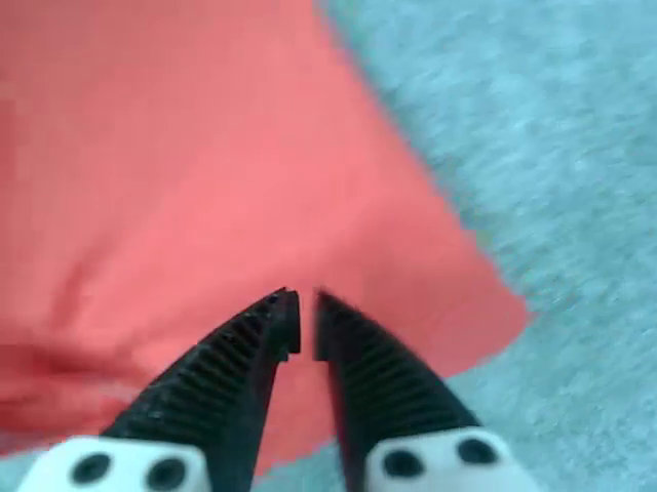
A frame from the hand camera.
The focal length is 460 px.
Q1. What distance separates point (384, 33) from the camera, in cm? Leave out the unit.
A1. 15.1

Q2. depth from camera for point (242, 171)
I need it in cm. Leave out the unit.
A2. 16.2

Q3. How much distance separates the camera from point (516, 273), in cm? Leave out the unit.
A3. 18.4

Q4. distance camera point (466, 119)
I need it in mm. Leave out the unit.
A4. 162

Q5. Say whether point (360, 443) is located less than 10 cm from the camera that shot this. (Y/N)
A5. Y.

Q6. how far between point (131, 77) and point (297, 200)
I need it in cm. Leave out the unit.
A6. 6.6

